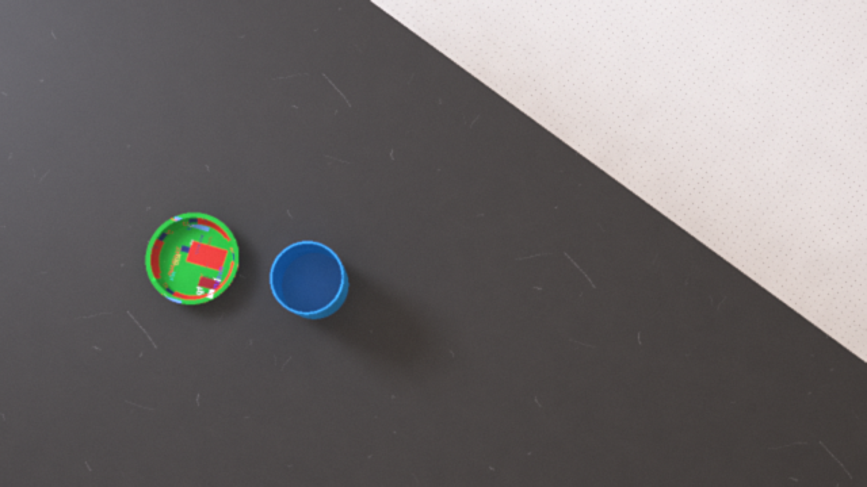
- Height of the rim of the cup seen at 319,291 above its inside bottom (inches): 2.8in
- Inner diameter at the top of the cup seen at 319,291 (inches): 2.8in
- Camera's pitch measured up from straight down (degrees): 9 deg
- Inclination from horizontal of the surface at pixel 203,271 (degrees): 0 deg
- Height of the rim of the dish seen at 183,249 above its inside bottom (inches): 0.6in
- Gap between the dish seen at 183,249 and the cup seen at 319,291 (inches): 1.8in
